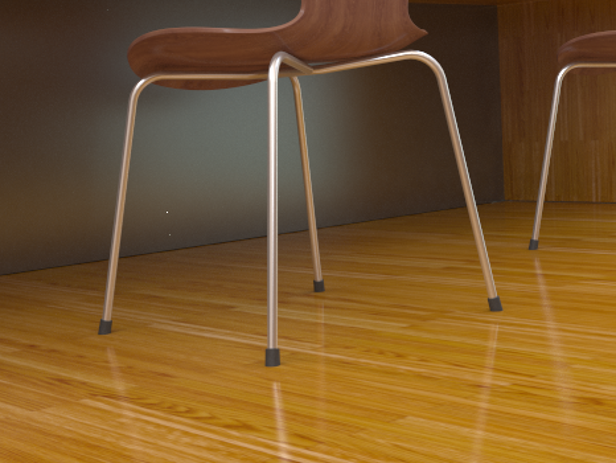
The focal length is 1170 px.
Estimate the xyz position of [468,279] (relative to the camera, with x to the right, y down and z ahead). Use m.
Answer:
(0.26, 0.08, 1.93)

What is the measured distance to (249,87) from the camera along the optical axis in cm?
274

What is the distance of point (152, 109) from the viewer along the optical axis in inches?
101

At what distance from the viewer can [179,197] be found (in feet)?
8.60

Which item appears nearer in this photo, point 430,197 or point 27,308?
point 27,308

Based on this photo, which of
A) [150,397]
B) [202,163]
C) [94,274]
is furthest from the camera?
[202,163]

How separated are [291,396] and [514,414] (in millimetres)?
240

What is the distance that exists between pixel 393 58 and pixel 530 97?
71.0 inches

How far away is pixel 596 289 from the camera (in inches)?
69.3

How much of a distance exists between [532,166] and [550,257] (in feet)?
3.96

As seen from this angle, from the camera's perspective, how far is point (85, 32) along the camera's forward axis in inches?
96.2

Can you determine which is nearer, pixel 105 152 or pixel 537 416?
pixel 537 416

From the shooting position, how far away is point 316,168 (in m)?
2.90

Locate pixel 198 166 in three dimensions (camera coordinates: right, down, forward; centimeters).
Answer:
(-25, -15, 265)

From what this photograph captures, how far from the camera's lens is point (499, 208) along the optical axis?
3183 millimetres

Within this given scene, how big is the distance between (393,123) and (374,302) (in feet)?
4.53

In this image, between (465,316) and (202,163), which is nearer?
(465,316)

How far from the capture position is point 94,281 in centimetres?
218

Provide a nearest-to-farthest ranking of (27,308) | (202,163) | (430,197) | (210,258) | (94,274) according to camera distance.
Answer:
(27,308), (94,274), (210,258), (202,163), (430,197)

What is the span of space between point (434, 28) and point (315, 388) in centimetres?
209

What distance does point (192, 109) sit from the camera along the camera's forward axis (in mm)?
2635

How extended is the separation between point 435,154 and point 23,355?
6.13 feet

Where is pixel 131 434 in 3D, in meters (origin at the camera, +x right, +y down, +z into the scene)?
(-0.16, 0.19, 1.09)
